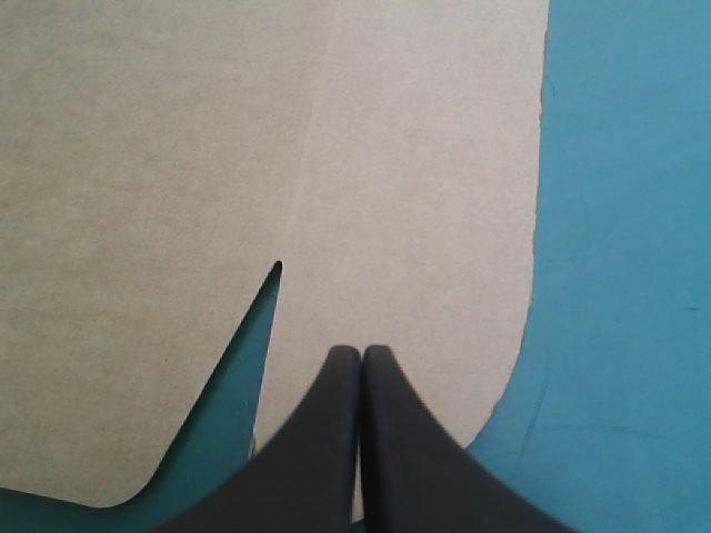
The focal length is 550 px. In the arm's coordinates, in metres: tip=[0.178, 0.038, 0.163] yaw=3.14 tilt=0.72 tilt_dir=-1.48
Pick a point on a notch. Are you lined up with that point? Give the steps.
Notch: pixel (261, 301)
Spot straight below the gripper: (372, 406)
Offset right in the picture ≈ -0.042 m
Offset up in the picture ≈ 0.037 m
Picture right, in the arm's axes = (cos(yaw), sin(yaw)) = (cos(3.14), sin(3.14)) = (-1.000, 0.002)
Picture up, in the arm's axes = (-sin(yaw), cos(yaw)) = (-0.002, -1.000)
Move = offset right * picture right + offset up * picture up = -0.042 * (-1.000, 0.002) + 0.037 * (-0.002, -1.000) = (0.042, -0.037) m
Target = tip + move = (0.178, 0.038) + (0.042, -0.037) = (0.220, 0.001) m
Length of the move = sqrt(0.042^2 + (-0.037)^2) = 0.056 m
Lined up (within 0.02 m)? 0.056 >= 0.02, so no
